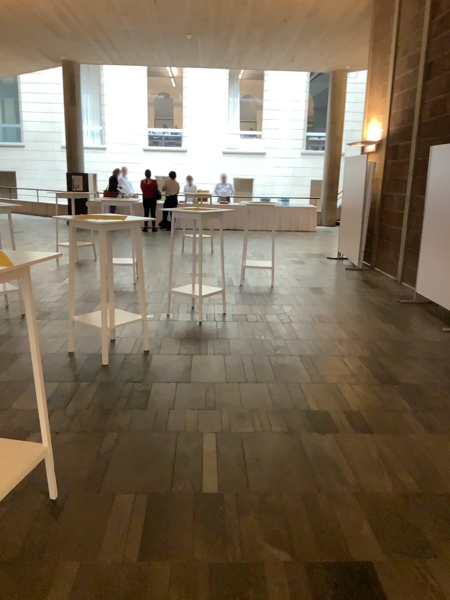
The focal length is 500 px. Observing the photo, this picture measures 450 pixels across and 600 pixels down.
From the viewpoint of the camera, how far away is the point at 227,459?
276 cm

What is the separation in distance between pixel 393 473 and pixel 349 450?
0.95ft

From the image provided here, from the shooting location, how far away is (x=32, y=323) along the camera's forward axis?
212 centimetres

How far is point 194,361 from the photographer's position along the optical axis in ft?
13.8

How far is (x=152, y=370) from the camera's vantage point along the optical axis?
157 inches

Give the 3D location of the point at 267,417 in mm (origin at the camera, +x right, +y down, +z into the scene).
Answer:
(270, 780, 3270)

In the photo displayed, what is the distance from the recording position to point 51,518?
2.26 metres

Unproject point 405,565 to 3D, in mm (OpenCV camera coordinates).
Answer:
(735, 1092, 2043)

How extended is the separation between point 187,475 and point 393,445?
4.09 ft

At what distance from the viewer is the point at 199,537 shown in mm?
2166

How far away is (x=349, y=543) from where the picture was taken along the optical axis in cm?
215

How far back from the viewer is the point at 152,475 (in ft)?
8.53

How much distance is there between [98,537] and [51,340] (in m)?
2.82

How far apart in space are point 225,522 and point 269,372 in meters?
1.84

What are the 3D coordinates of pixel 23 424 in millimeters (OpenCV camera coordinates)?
(-1256, 782, 3094)

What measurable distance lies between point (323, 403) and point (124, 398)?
55.0 inches

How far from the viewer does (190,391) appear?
363 cm
